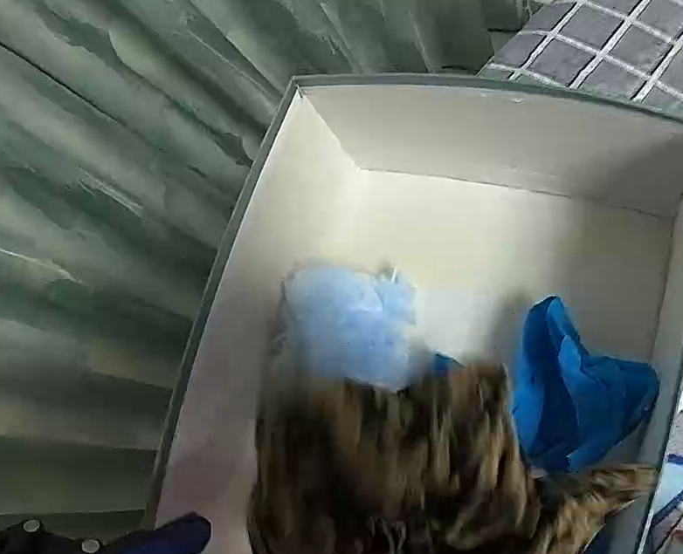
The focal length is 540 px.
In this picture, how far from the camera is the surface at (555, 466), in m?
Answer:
0.218 m
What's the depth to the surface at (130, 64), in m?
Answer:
0.536 m
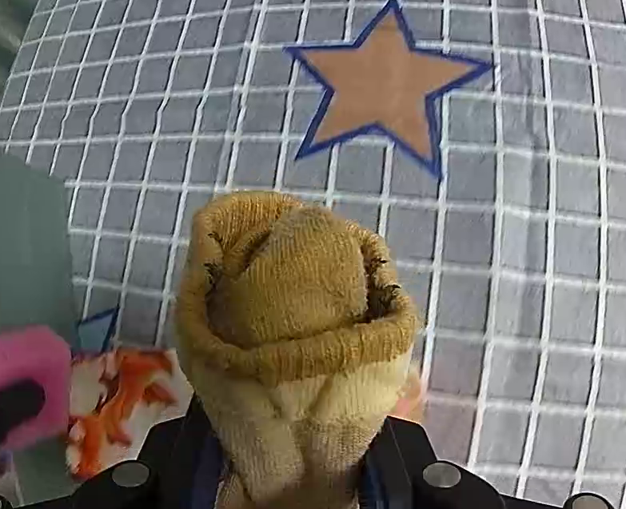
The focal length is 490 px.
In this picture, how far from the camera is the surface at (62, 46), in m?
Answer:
0.441 m
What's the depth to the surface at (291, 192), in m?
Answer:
0.345 m
